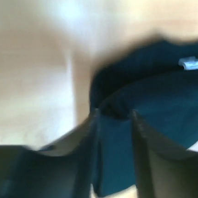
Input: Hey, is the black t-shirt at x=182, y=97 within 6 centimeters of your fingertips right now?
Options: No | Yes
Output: No
